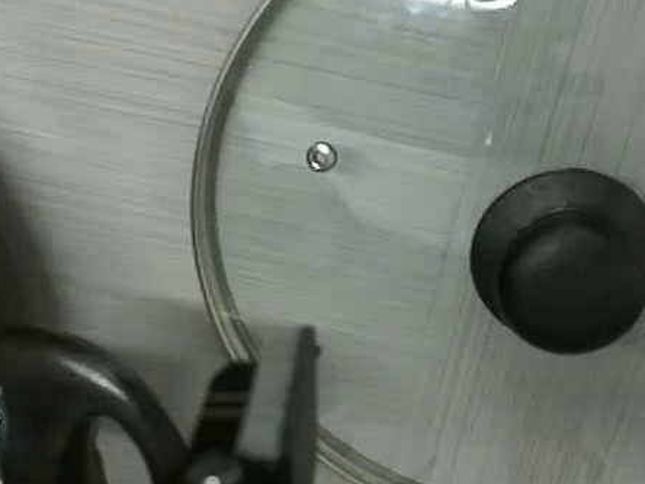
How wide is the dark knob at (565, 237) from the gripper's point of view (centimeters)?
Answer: 6.0 centimeters
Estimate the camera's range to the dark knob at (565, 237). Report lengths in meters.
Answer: 0.331 meters
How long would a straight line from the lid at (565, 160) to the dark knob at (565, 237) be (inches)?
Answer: 1.7 inches
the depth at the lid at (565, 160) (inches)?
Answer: 14.3 inches
